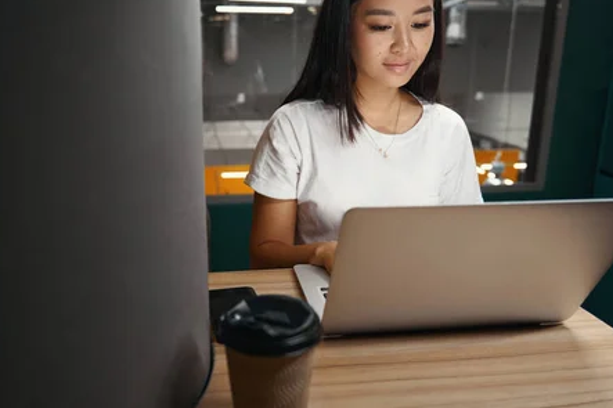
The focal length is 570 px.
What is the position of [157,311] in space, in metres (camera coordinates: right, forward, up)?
(-0.17, 0.64, -0.12)

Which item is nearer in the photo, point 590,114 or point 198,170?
point 198,170

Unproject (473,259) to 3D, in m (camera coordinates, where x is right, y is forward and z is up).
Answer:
(0.25, 0.85, -0.08)

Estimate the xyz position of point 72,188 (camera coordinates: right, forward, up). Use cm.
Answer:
(-22, 52, 1)

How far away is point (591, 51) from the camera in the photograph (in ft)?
10.7

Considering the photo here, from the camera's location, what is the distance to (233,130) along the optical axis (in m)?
5.20

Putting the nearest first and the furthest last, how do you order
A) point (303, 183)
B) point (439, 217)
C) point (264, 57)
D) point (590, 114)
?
point (439, 217)
point (303, 183)
point (590, 114)
point (264, 57)

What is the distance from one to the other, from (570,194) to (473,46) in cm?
552

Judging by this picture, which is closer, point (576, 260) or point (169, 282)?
point (169, 282)

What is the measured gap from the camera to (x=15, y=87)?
1.53 feet

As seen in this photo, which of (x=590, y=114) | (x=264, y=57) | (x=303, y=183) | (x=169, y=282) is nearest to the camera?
(x=169, y=282)

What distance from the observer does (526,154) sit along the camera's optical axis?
11.5 feet

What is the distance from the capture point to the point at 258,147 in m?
1.70

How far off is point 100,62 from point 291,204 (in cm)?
117

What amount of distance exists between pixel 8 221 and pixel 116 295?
5.4 inches

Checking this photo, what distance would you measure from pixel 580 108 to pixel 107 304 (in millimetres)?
3370

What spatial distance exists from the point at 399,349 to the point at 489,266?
0.62ft

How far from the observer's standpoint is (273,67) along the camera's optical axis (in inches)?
190

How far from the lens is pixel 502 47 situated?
5172 mm

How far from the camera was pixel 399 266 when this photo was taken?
841 millimetres

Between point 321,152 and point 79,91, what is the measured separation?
1193mm

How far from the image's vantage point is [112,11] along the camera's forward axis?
515mm

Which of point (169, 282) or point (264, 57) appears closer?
point (169, 282)
